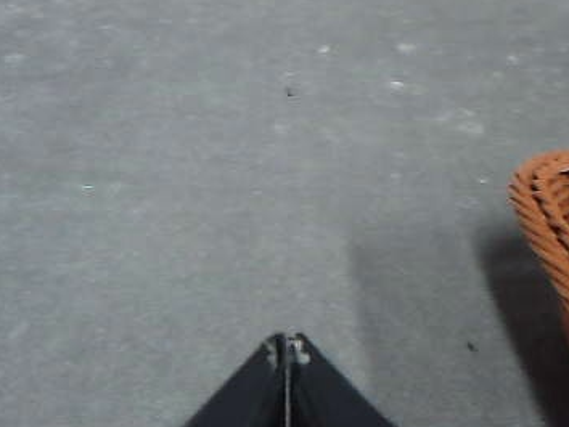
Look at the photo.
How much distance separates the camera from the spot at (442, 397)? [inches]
Around 10.9 in.

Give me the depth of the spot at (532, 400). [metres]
Around 0.276 m.

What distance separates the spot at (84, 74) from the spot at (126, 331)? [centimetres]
Around 28.4 cm.

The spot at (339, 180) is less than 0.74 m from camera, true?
Yep.

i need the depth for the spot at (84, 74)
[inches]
Around 21.1 in.

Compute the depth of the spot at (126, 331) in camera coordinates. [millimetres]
Around 308 mm.

